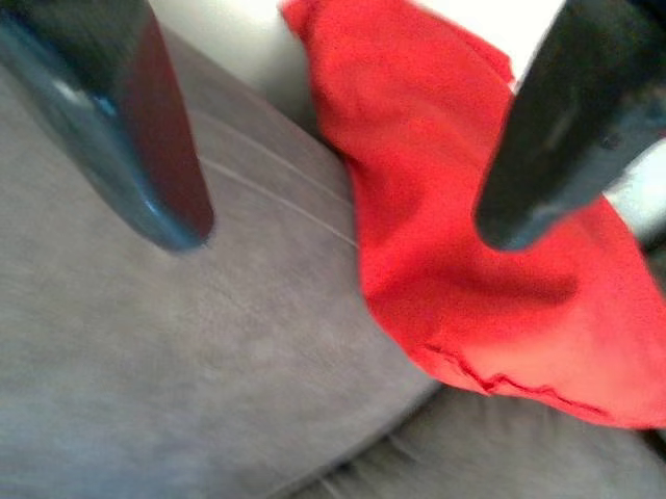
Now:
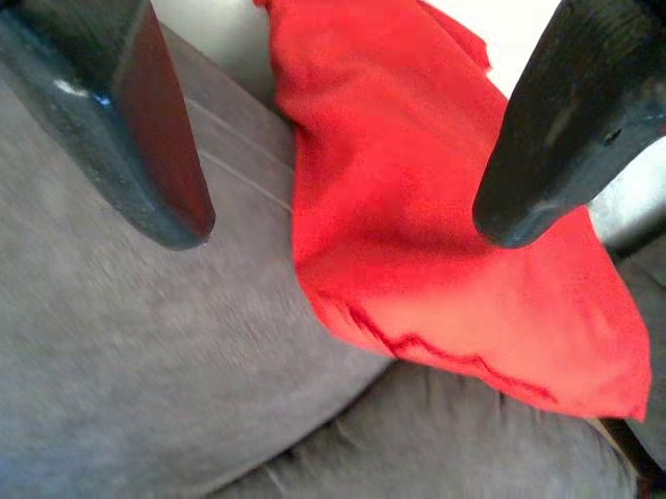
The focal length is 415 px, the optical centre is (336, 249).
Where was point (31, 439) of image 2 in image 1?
[126, 462]
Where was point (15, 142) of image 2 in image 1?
hidden
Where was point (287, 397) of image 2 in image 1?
[350, 416]
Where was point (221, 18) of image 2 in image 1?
[257, 45]
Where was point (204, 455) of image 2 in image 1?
[271, 471]
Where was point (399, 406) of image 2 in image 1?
[452, 421]
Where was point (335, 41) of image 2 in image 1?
[377, 71]
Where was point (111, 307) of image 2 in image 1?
[204, 344]
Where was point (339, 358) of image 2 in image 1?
[398, 377]
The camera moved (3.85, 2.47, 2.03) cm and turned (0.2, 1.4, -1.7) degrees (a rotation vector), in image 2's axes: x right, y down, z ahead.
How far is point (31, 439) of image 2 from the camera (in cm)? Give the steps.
Match in image 1: (126, 462)
Lens distortion: small
With the camera's turn undone = (126, 462) rotated by (-0.2, -1.4, 1.7) degrees = (106, 460)
Parallax in x = 106 − 31 = 75 px
Pixels from centre = 106 − 336 = -230 px
Depth = (focal length × move right − pixels from centre × move ahead) ÷ parallax = (415 × 3.85 − (-230) × 2.03) ÷ 75 = (1597.75 − (-466.9)) ÷ 75 = 2064.65 ÷ 75 = 27.5 cm
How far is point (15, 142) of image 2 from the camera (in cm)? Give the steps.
Match in image 1: hidden, so can't triangulate
Depth ≈ 19.9 cm
